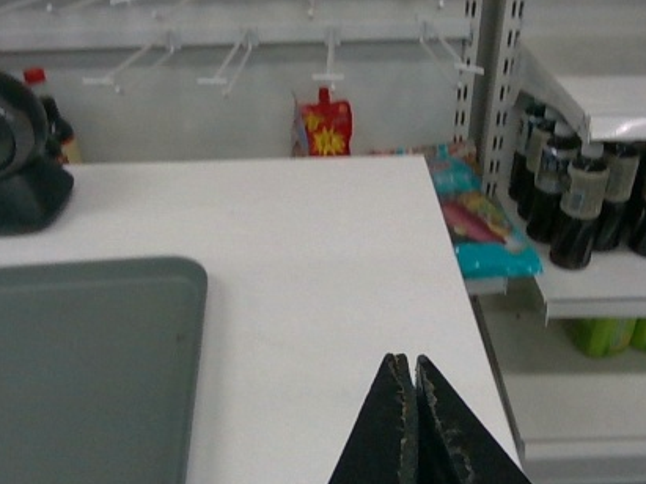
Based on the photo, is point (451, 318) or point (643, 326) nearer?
point (451, 318)

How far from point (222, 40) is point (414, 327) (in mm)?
727

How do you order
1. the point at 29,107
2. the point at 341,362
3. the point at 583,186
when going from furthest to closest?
the point at 583,186 > the point at 29,107 > the point at 341,362

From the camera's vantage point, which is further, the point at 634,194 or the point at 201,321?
the point at 634,194

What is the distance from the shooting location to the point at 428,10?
100.4cm

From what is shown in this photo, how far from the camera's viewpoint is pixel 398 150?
3.761 feet

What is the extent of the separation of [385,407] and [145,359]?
36.0 centimetres

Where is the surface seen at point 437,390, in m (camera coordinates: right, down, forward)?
(0.016, 0.021, 0.088)

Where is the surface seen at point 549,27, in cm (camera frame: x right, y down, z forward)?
(37.6, -35.8, 102.2)

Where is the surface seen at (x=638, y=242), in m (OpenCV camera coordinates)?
(0.506, 0.000, 0.987)

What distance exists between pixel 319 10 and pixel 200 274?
2.168 feet

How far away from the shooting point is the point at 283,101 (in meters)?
1.087

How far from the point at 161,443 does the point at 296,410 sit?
8.0 centimetres

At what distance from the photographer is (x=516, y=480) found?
0.073 metres

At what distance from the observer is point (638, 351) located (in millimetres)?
1164

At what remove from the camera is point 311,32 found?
1.011 meters

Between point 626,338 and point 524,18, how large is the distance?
0.605m

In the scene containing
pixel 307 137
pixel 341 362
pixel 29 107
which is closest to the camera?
pixel 341 362

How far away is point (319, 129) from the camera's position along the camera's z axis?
1.062 metres

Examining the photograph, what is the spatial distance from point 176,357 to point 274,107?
0.742 meters

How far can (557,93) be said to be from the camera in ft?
2.777

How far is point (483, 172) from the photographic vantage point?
117.0cm

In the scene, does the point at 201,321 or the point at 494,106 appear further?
the point at 494,106
